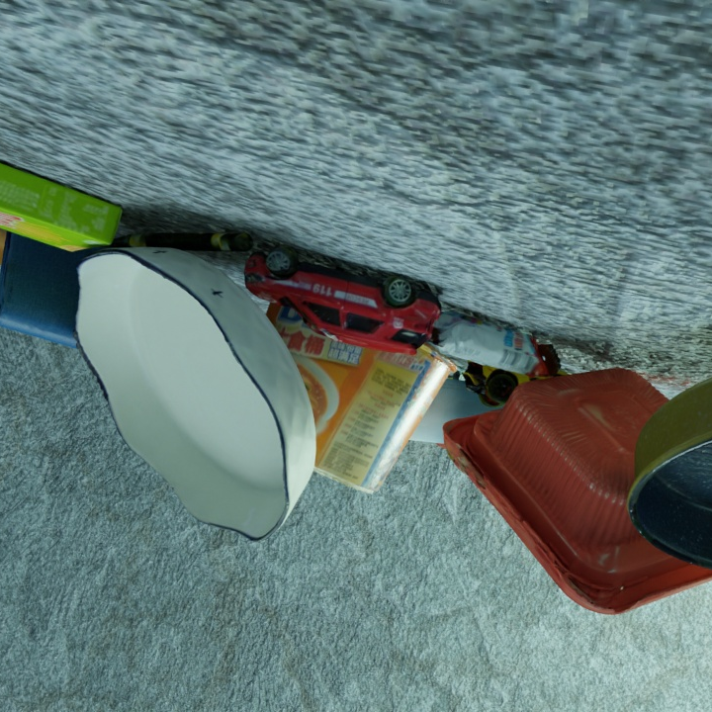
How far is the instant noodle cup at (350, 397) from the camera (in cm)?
66.5
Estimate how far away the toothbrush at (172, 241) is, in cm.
57.5
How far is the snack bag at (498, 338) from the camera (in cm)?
60.2
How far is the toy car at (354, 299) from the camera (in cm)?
54.7
